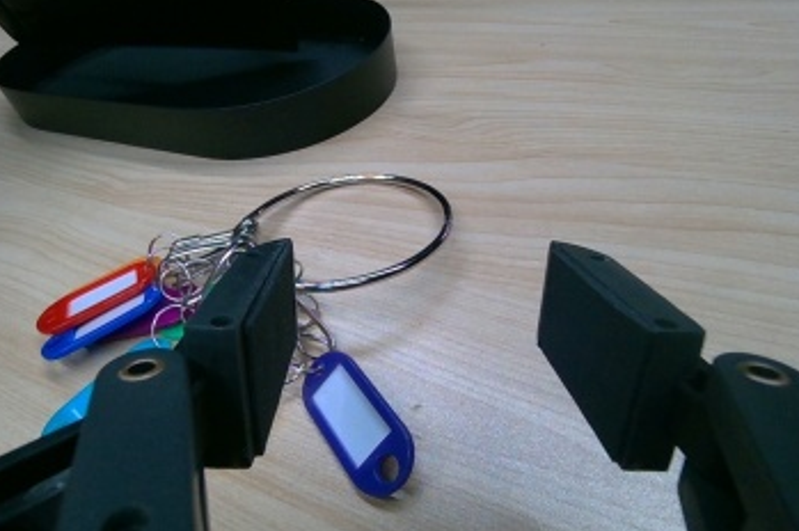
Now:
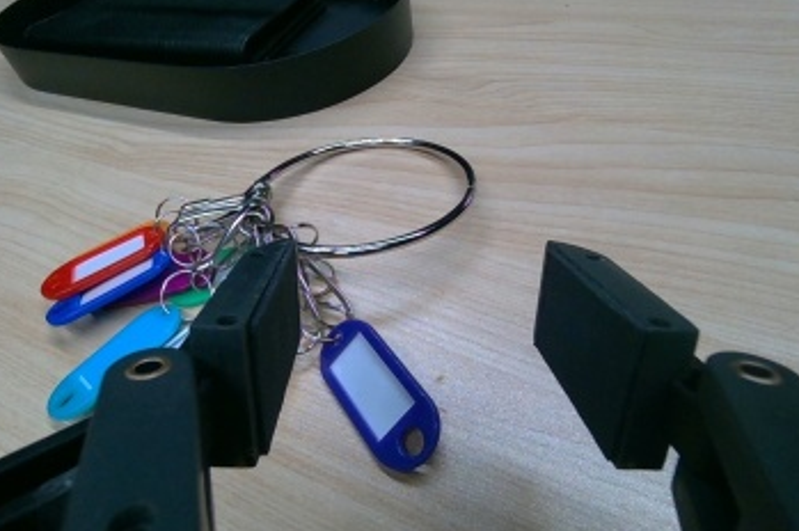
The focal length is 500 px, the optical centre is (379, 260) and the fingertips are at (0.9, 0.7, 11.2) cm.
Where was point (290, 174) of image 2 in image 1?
[277, 210]
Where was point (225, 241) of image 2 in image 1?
[214, 276]
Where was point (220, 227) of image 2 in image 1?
[209, 263]
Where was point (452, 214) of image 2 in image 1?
[430, 246]
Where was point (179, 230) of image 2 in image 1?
[170, 266]
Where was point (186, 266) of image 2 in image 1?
[176, 301]
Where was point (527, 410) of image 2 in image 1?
[499, 437]
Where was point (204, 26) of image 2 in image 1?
[197, 69]
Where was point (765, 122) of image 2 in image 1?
[726, 157]
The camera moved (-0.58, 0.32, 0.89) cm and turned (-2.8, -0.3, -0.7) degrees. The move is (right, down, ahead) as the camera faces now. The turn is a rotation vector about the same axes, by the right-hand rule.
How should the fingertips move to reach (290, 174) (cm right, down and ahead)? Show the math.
Same point in image 1: (277, 210)
Lens distortion: small, but the parallax is too slight for a reliable depth
Estimated depth ~ 22.0 cm
Right of the camera = (x - centre x) * depth / focal length = (290 - 379) * 22.0 / 500 = -3.9 cm
Down from the camera = (y - centre y) * depth / focal length = (174 - 260) * 22.0 / 500 = -3.8 cm
From the fingertips = (right, down, depth) - fingertips = (-3.9, -3.8, 22.0) - (0.9, 0.7, 11.2) = (-4.8, -4.5, 10.8) cm
Is that point where the fingertips would close? no
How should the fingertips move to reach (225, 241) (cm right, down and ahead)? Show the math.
Same point in image 1: (214, 276)
Lens distortion: small
Corrected for the turn = (214, 276) rotated by (2.8, 0.3, 0.7) degrees = (217, 250)
Disparity in y = 250 - 241 = 9 px, too small to triangulate
Estimated depth ~ 17.6 cm
Right of the camera = (x - centre x) * depth / focal length = (225 - 379) * 17.6 / 500 = -5.4 cm
Down from the camera = (y - centre y) * depth / focal length = (241 - 260) * 17.6 / 500 = -0.7 cm
From the fingertips = (right, down, depth) - fingertips = (-5.4, -0.7, 17.6) - (0.9, 0.7, 11.2) = (-6.3, -1.4, 6.4) cm
Is that point where the fingertips would close? no
